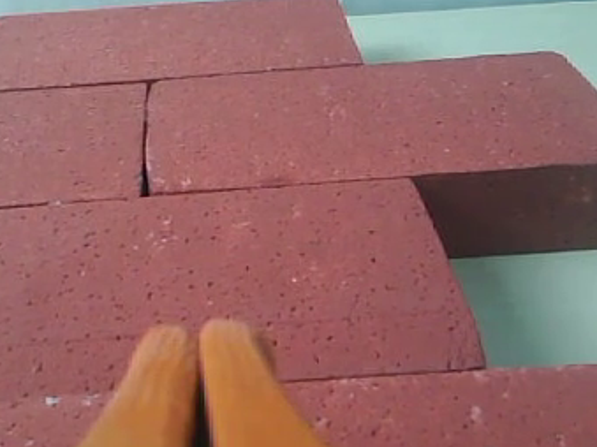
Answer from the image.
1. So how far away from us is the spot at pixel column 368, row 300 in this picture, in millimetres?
334 millimetres
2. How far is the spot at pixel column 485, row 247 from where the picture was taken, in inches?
17.0 inches
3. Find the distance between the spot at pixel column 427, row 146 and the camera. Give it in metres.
0.421 metres
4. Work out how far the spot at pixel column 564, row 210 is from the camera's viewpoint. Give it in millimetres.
422 millimetres
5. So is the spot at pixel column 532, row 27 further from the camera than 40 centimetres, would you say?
yes
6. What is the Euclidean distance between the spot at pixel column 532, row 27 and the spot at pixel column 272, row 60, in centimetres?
24.0 centimetres
